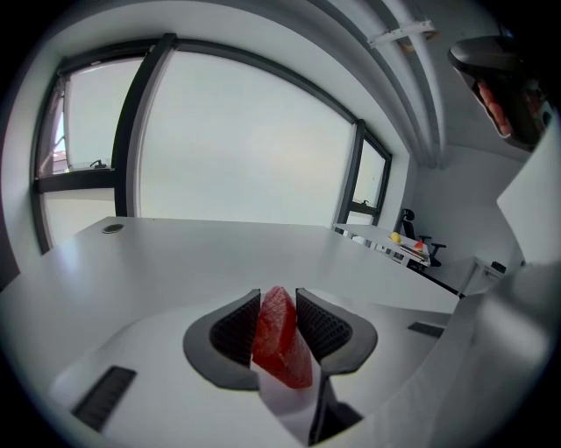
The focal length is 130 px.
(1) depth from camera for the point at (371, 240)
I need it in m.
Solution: 0.653
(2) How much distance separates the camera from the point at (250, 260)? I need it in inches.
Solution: 10.6
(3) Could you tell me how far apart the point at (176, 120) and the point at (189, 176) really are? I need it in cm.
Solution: 32.1
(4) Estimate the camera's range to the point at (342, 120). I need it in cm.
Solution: 97.8
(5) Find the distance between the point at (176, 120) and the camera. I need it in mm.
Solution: 475
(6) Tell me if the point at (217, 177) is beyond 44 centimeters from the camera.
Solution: yes
